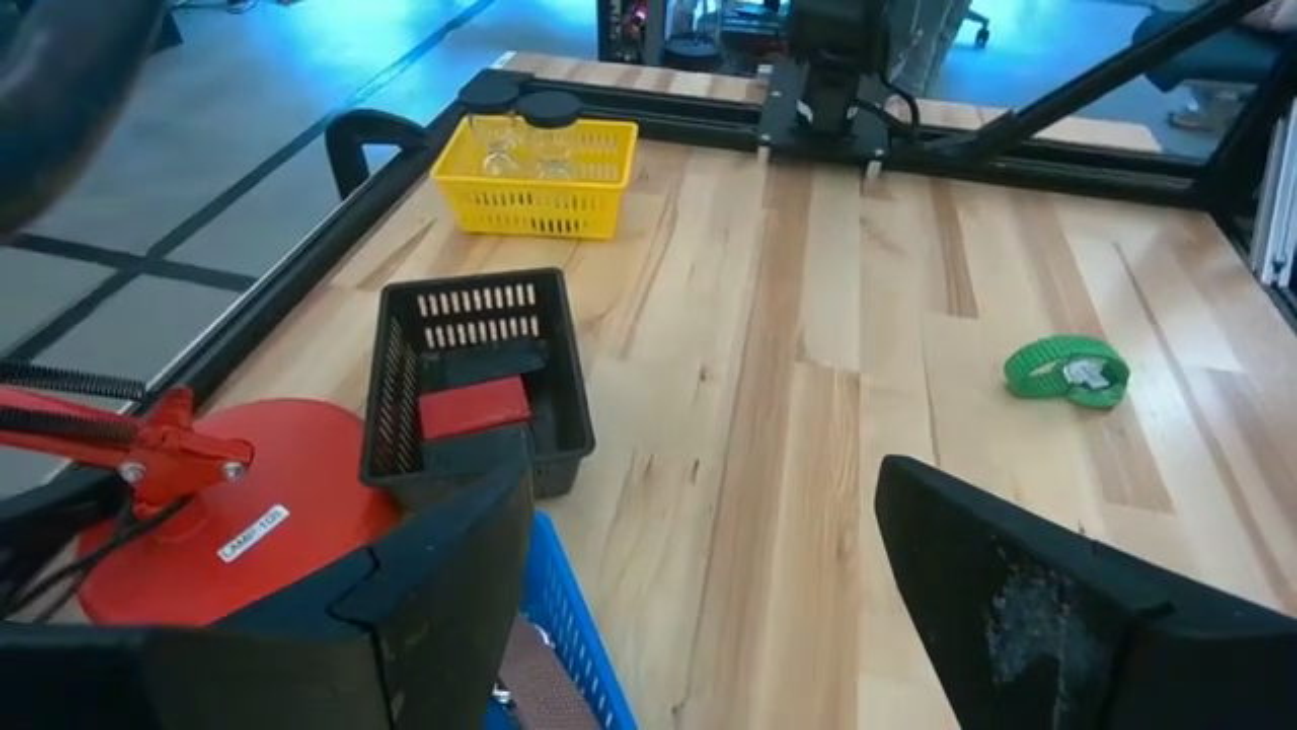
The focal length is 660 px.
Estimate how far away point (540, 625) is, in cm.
30.0
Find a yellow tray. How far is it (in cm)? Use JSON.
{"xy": [511, 205], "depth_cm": 52.3}
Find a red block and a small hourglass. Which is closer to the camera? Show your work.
Red block: at (471, 408), depth ≈ 38.7 cm
Small hourglass: at (489, 98), depth ≈ 50.8 cm
Comparison: 38.7 < 50.8
Answer: red block
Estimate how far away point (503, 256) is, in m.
0.526
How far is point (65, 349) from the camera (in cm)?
165.7
